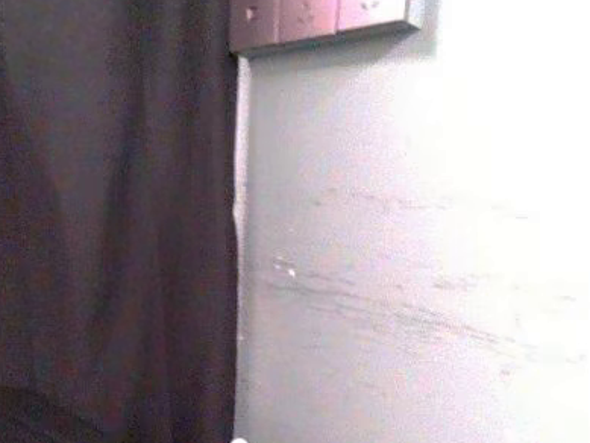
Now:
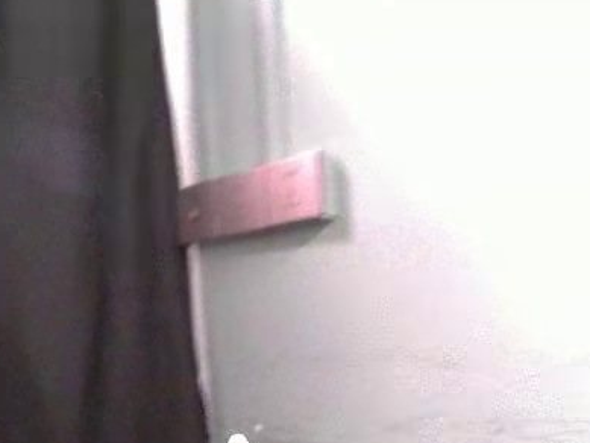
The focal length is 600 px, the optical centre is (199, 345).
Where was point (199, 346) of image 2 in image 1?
[237, 175]
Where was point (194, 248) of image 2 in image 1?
[247, 56]
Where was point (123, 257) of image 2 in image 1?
[162, 58]
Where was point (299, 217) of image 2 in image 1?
[373, 23]
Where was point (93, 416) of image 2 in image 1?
[113, 239]
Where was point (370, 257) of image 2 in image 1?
[454, 78]
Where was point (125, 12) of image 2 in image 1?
out of view
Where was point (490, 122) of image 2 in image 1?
out of view
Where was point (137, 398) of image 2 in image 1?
[163, 224]
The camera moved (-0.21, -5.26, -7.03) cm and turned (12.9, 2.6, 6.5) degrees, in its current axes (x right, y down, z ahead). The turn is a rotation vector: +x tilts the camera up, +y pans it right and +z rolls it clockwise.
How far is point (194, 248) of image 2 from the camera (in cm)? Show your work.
Same point in image 1: (247, 56)
Lens distortion: small
With the camera's turn undone = (247, 56) rotated by (-12.9, -2.6, -6.5) degrees = (194, 207)
Parallax in y = 207 - 248 = -41 px
Pixels from centre = 207 - 345 = -138 px
Depth = (focal length * move down - pixels from centre * move ahead) / parallax = (600 * (-5.26) - (-138) * (-7.03)) / (-41) = (-3156 - 970.14) / (-41) = -4126.14 / (-41) = 100.6 cm
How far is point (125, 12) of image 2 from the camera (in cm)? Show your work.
Same point in image 1: out of view, so can't triangulate
Depth by eye ≈ 94.8 cm
